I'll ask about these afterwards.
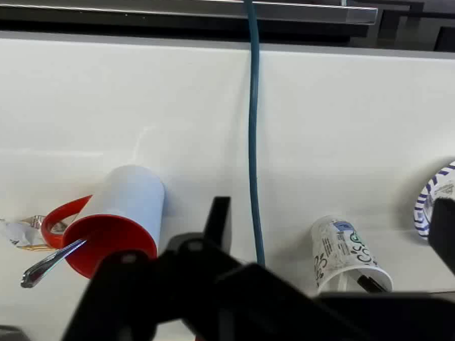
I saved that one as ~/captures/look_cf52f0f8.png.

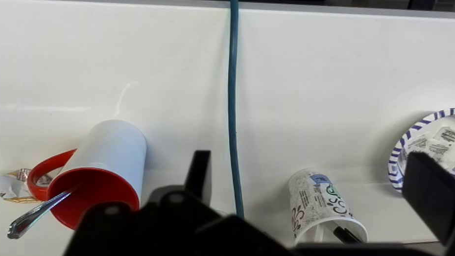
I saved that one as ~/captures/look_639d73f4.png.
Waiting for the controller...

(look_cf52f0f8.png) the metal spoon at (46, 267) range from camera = 358 mm.
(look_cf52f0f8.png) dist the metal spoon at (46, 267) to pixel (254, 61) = 283 mm.
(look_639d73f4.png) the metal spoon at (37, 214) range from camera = 354 mm.
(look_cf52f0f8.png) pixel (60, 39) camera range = 395 mm.
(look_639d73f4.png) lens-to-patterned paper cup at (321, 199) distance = 441 mm.
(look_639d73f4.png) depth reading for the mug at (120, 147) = 403 mm.
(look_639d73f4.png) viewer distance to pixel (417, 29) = 407 mm.
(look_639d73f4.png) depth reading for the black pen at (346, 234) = 419 mm.
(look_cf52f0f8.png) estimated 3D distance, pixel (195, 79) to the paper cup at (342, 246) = 258 mm.
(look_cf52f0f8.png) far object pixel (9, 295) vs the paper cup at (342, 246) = Pixel (9, 295).
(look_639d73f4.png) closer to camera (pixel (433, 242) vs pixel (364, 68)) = Pixel (364, 68).
